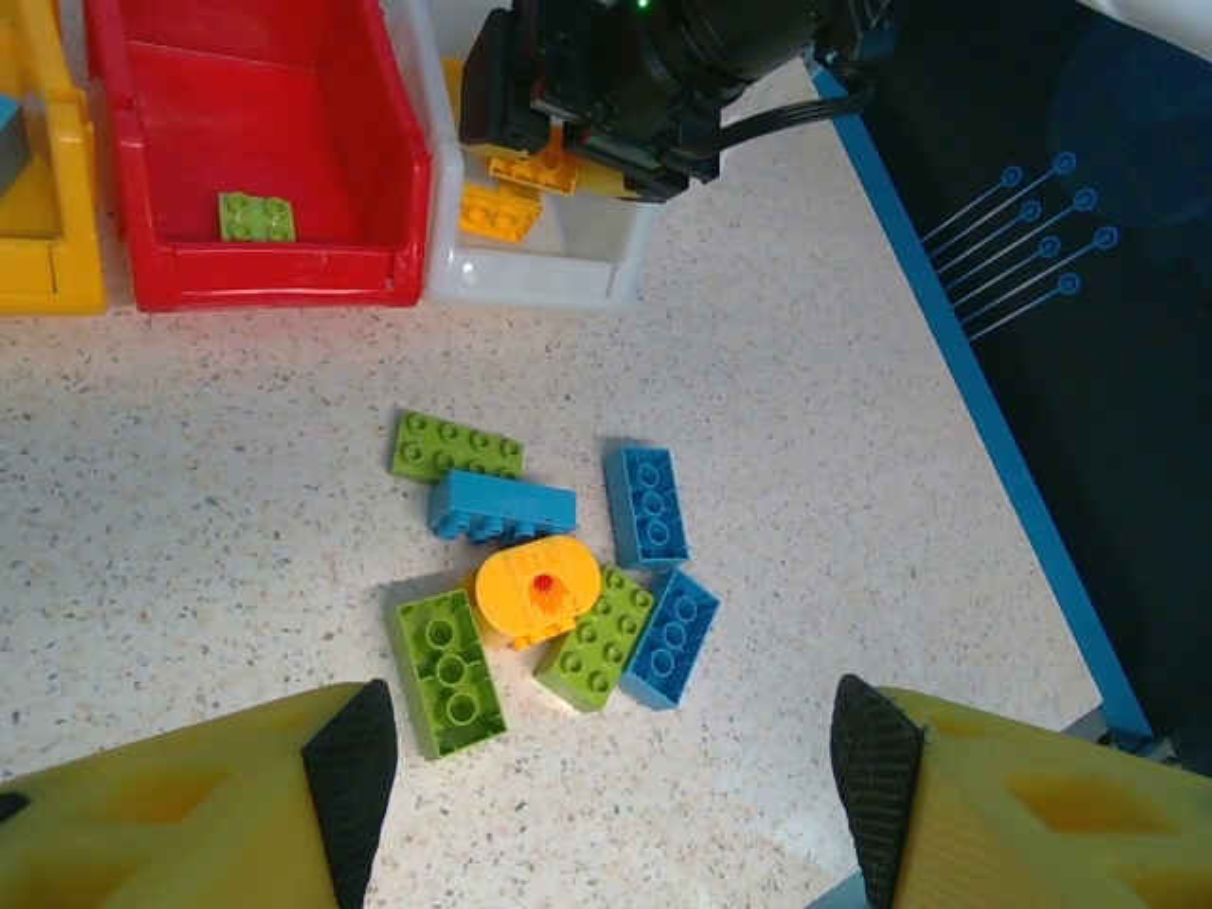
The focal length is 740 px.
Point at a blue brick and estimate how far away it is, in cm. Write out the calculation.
Pixel: (650, 534)
Edges: (613, 513), (676, 502)
Apparent size = √((676 − 613)² + (513 − 502)²) = 64 px
Real size ≈ 3.6 cm
Depth = focal length × real size / apparent size = 740 × 3.6 / 64 = 41.6 cm
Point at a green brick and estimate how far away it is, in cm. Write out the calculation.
Pixel: (457, 714)
Edges: (422, 600), (466, 747)
Apparent size = √((466 − 422)² + (747 − 600)²) = 153 px
Real size ≈ 6.4 cm
Depth = focal length × real size / apparent size = 740 × 6.4 / 153 = 31.0 cm
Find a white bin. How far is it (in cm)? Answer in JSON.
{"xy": [557, 279], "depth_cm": 39.5}
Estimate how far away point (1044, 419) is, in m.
0.640
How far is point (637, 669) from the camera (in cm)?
35.8
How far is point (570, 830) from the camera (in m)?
0.325
